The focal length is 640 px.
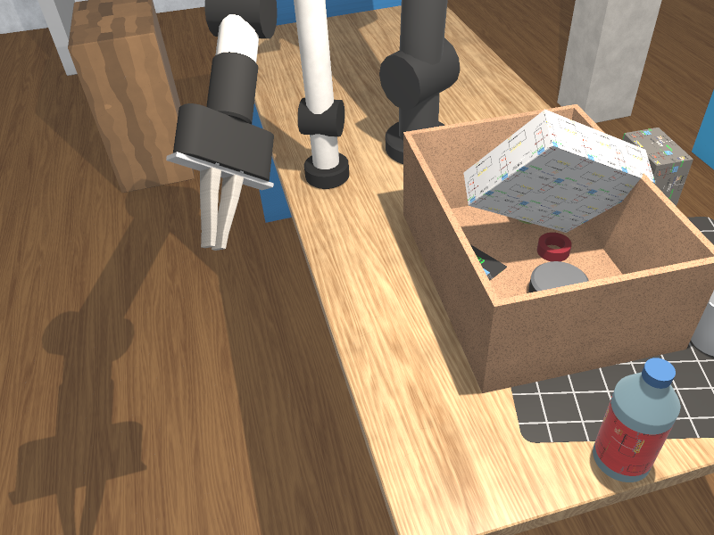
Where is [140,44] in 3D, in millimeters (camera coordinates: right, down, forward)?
(-702, -725, 2075)

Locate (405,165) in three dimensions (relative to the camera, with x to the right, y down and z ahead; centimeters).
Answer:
(8.1, -16.9, 105.9)

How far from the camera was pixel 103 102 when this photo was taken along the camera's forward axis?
2167 mm

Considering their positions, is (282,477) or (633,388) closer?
(633,388)

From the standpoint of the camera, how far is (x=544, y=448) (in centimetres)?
79.6

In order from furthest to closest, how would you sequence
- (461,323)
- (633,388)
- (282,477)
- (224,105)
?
(282,477)
(461,323)
(224,105)
(633,388)

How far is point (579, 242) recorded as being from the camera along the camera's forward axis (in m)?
1.065

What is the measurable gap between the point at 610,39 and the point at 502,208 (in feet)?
5.673

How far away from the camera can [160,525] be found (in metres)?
1.455

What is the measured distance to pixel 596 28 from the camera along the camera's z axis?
2347mm

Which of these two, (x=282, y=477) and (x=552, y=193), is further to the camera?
(x=282, y=477)

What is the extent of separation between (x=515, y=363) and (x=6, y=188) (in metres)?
2.310

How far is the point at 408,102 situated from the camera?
117.2 cm

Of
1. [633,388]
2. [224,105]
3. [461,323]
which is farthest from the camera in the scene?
[461,323]

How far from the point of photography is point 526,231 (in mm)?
1093

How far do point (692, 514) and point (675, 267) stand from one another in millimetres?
909

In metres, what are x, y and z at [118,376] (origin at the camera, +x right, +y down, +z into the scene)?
(-0.662, 0.303, 1.775)

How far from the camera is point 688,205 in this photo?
218.9cm

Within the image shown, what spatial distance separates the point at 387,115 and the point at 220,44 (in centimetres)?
67.1

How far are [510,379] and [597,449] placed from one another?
138 millimetres

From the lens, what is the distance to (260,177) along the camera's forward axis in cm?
79.2

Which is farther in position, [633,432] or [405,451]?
[405,451]

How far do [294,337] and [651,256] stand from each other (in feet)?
3.692
